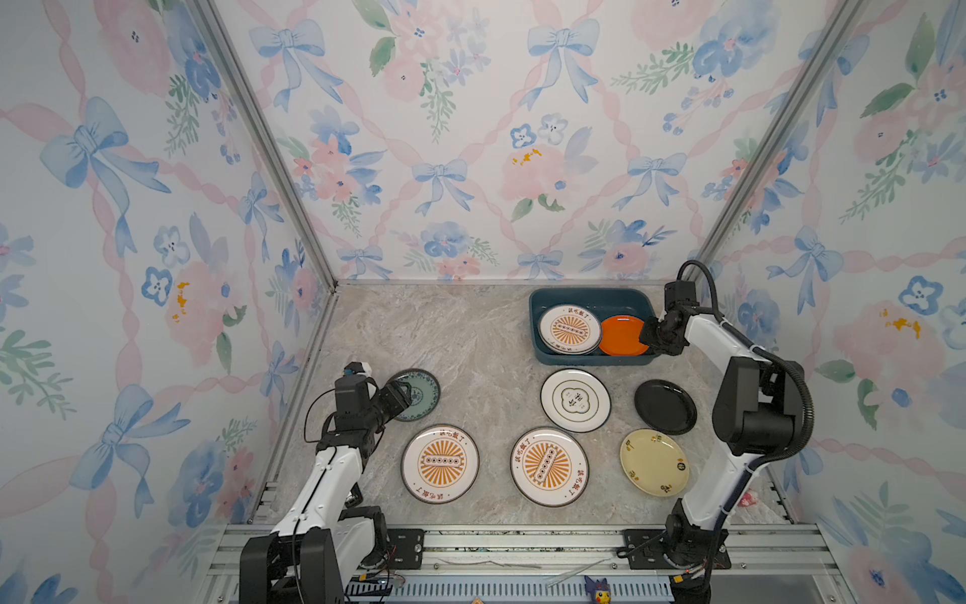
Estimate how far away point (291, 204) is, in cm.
100.3
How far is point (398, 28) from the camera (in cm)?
75.3
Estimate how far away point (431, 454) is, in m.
0.87
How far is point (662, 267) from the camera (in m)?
1.23
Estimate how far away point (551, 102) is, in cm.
85.8
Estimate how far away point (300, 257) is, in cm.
109.9
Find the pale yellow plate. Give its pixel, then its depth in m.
(654, 462), 0.862 m
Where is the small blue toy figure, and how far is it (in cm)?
(599, 592), 68.6 cm
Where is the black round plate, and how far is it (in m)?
(663, 407), 0.943 m
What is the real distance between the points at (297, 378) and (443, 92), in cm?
83.3
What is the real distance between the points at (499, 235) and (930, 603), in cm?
110.1
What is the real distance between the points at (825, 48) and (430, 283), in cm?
107.0
